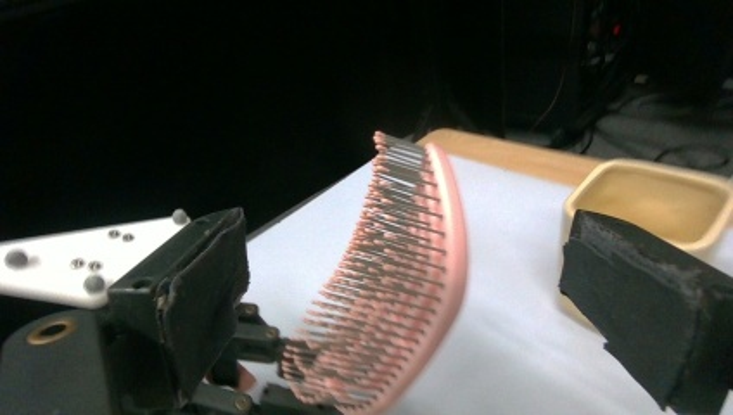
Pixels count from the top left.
- farther target (the point at (659, 339), the point at (559, 132)): The point at (559, 132).
- distance camera to the point at (443, 289): 11.6 cm.
- the point at (526, 358) z-depth: 29.1 cm.
- real distance the point at (659, 339) to the point at (184, 57): 113.7 cm.
